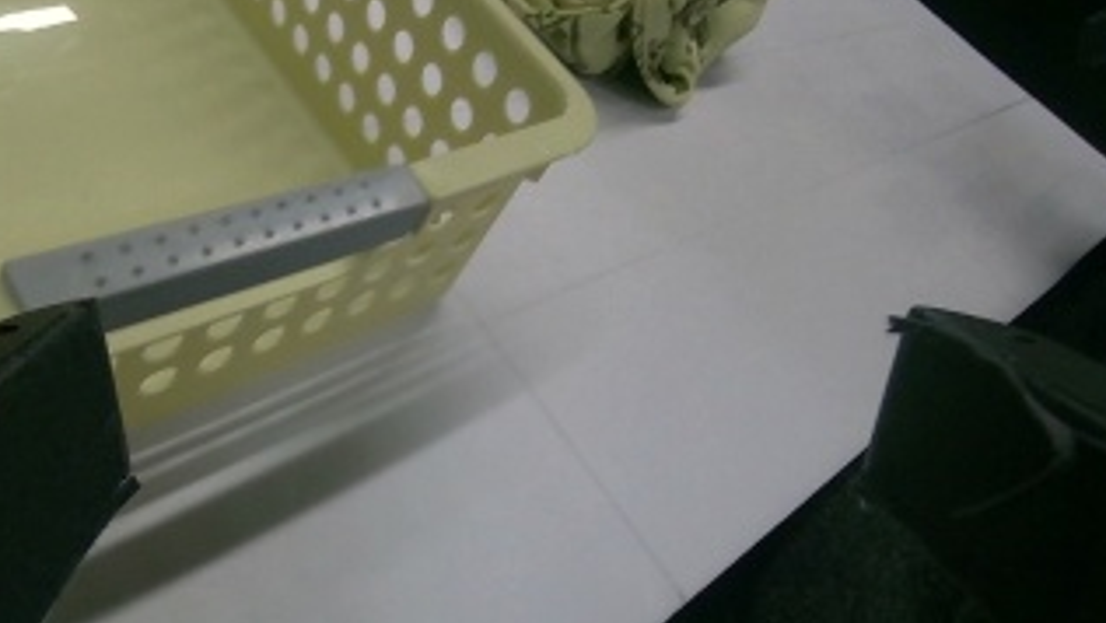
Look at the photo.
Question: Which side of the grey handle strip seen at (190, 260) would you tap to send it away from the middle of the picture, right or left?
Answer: right

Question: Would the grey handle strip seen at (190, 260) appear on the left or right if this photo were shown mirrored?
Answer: right

